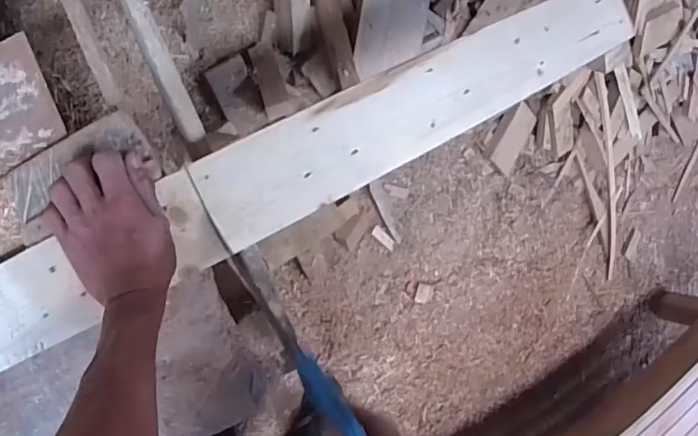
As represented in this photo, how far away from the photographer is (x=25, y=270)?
45.8cm

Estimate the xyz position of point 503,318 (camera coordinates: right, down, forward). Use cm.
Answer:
(43.5, 27.5, 147.5)

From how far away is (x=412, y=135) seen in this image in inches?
22.62

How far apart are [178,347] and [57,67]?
0.446 metres

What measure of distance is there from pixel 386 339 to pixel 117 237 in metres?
1.001

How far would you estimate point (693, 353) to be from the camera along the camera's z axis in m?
1.351

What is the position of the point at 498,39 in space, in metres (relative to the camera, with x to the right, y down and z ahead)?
(0.178, -0.203, 0.599)

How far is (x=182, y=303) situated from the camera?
1.792 feet

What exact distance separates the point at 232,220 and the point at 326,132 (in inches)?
5.07

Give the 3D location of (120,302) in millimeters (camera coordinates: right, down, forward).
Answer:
(-196, 74, 445)

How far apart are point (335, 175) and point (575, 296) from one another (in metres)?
1.255

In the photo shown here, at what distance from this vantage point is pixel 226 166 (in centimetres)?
51.9

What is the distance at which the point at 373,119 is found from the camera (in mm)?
562

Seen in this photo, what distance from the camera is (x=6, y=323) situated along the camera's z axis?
1.497 feet

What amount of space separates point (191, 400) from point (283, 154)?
0.925ft

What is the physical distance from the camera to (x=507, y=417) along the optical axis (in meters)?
1.553

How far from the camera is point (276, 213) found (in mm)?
537
